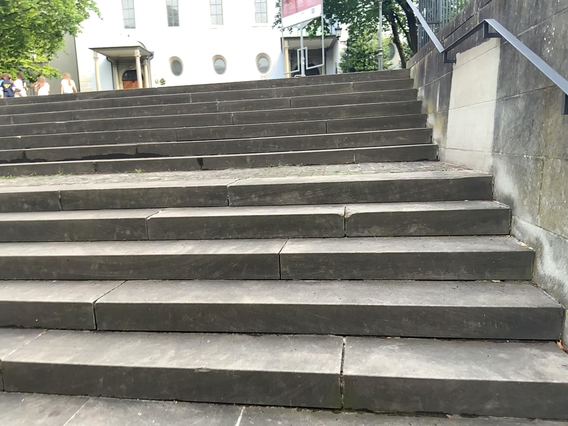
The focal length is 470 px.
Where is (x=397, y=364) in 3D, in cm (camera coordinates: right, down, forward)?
(45, 58, 182)

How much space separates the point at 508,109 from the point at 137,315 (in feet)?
7.20

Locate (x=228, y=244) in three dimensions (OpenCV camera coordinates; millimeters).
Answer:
(-293, 179, 2740)

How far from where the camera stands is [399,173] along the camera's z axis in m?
3.07

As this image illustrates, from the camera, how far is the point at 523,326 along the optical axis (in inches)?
76.0

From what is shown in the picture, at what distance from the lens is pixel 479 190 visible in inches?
108

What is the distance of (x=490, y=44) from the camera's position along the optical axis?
284 centimetres

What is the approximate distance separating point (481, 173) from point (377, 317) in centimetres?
135

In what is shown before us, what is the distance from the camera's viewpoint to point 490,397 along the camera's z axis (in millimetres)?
1685

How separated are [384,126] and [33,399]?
3.81m

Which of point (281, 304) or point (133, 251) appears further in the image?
point (133, 251)

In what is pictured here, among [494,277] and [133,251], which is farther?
[133,251]

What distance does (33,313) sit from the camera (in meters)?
2.37

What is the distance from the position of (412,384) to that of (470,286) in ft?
2.10

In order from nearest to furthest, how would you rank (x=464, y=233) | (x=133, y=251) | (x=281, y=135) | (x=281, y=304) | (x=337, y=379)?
(x=337, y=379) → (x=281, y=304) → (x=464, y=233) → (x=133, y=251) → (x=281, y=135)

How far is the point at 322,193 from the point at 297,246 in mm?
526

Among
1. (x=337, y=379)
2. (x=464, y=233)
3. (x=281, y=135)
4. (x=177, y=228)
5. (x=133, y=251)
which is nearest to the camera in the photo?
(x=337, y=379)

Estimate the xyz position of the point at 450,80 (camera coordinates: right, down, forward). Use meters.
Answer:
(1.38, -1.07, 3.81)

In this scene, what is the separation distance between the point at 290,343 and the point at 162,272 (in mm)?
863

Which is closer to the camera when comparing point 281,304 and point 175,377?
point 175,377

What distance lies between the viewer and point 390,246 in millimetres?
2533

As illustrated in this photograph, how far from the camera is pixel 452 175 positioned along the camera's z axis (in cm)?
286

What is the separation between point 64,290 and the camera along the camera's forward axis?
244cm
